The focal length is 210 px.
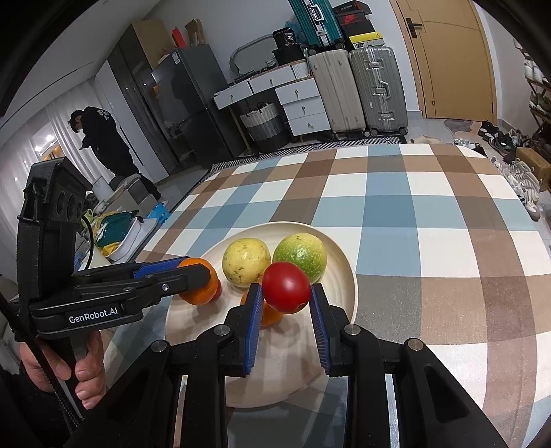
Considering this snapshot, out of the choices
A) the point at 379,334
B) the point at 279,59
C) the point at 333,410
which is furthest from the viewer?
the point at 279,59

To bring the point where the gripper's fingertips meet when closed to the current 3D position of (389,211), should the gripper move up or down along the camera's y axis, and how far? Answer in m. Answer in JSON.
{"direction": "up", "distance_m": 0.070}

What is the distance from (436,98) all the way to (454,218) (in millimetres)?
2704

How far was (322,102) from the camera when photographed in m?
1.575

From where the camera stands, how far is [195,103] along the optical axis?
182.8 centimetres

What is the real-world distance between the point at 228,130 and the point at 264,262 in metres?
2.414

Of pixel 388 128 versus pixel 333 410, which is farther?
pixel 388 128

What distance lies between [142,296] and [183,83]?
2495 millimetres

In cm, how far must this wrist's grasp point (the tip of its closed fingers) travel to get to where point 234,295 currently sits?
11.3

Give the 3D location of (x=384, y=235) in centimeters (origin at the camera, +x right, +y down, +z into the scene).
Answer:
(10.9, -0.4, 21.7)

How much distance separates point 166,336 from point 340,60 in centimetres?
195.6

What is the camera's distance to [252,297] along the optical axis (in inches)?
4.05

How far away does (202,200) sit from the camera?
46.4cm

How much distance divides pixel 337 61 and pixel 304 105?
542 mm

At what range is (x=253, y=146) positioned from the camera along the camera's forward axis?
7.602ft

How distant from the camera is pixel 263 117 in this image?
1851mm

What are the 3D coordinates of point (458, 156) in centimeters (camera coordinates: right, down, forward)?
(31.8, -15.1, 27.0)

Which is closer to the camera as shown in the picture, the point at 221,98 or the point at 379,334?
the point at 379,334

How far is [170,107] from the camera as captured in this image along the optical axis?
1957 millimetres

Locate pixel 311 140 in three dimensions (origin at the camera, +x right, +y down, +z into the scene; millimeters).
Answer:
(271, -1003, 1994)

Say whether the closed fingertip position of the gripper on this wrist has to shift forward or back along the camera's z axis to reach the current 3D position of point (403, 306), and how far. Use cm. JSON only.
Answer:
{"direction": "forward", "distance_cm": 2.5}

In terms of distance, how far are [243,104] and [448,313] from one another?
2630 mm

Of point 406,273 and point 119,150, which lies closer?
point 406,273

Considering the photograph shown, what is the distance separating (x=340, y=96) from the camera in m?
1.480

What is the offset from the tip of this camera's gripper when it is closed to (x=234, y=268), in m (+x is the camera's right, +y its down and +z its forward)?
(-0.049, -0.009, 0.065)

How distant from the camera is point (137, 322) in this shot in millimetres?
246

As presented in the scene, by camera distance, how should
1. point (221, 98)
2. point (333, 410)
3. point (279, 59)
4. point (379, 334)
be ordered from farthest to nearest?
point (221, 98) > point (279, 59) > point (379, 334) > point (333, 410)
